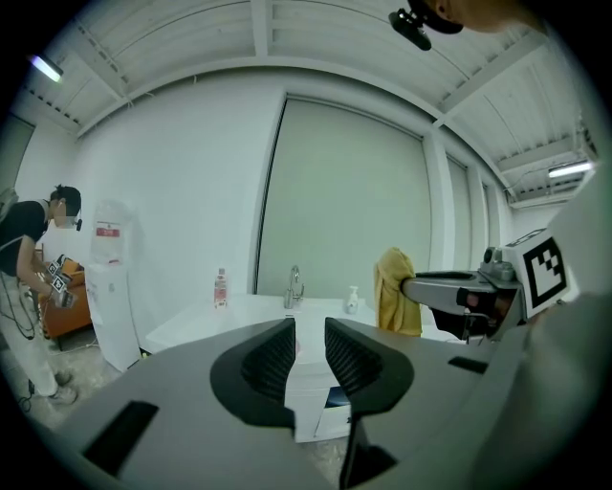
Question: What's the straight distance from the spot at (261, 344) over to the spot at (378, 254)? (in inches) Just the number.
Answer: 47.4

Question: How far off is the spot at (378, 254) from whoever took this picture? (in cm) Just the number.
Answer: 110.9

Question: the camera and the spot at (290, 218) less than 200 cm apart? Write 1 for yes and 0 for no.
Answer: 1

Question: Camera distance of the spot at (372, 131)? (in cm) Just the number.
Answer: 116.7

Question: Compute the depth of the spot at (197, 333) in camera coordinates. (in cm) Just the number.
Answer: 42.3

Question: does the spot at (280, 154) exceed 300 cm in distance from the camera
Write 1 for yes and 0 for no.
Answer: 0

